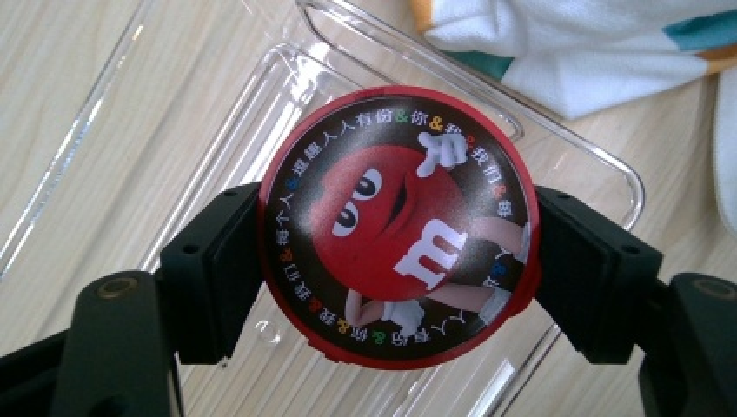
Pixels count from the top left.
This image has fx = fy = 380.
Where along the depth axis is the round red candy tin, counting from the camera? Give it in centimeters.
7.6 centimetres.
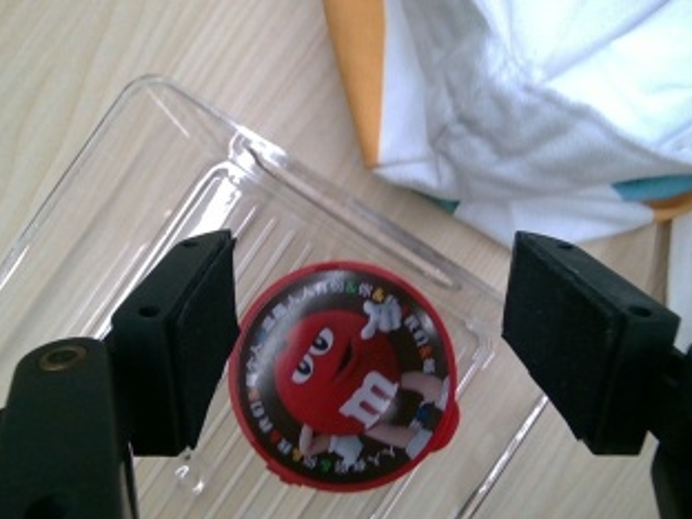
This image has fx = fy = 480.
Where along the depth axis is the round red candy tin, counting from the camera? Give it in centimeters.
13.3 centimetres.
